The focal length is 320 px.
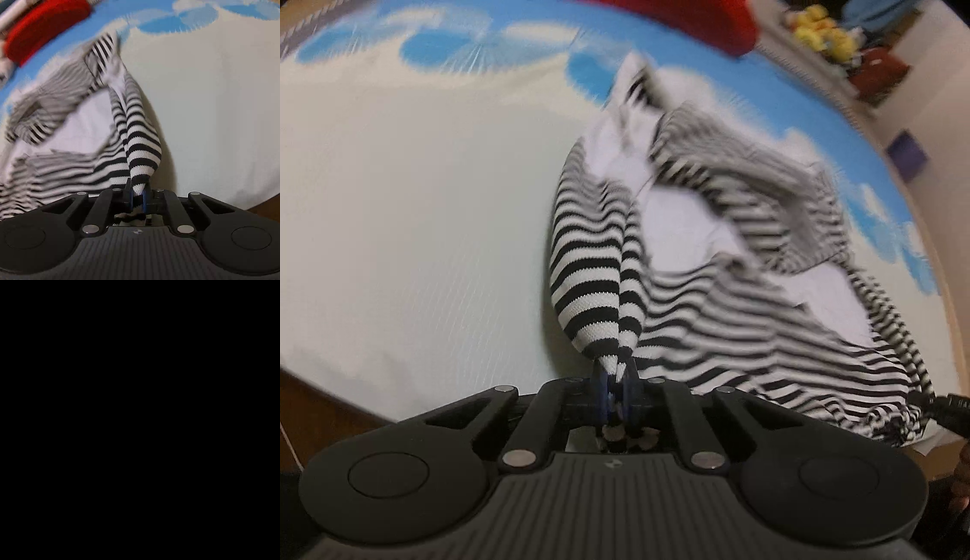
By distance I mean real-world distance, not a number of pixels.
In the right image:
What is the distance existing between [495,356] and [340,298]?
139 mm

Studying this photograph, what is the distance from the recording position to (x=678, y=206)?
314 millimetres

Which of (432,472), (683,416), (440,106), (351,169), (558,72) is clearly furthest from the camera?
(558,72)

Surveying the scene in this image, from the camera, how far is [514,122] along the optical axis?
1.016 feet

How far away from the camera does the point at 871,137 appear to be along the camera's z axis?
1027 millimetres

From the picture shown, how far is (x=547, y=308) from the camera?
0.781 ft

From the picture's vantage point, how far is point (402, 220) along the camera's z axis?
0.732ft

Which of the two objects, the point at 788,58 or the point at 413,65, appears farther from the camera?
the point at 788,58

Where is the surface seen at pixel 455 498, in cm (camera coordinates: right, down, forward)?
(-3.0, 3.9, 4.4)

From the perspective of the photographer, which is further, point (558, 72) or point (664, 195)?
point (558, 72)

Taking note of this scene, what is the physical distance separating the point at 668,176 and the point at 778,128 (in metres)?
0.45

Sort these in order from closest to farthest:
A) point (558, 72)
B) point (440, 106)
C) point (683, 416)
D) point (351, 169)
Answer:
point (683, 416), point (351, 169), point (440, 106), point (558, 72)

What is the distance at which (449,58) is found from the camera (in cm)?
33.2

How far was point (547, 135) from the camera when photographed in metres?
0.32

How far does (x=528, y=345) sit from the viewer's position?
0.22 m

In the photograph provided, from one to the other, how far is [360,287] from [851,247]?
0.69 meters

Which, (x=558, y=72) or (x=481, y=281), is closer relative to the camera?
(x=481, y=281)

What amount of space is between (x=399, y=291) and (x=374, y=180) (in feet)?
0.41

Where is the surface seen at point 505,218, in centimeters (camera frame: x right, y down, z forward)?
(-9.4, -5.9, 25.8)

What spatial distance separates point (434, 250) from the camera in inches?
8.84

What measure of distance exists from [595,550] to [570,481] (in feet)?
0.06

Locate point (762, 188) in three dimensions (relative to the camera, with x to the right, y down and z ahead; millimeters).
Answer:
(171, -115, 334)
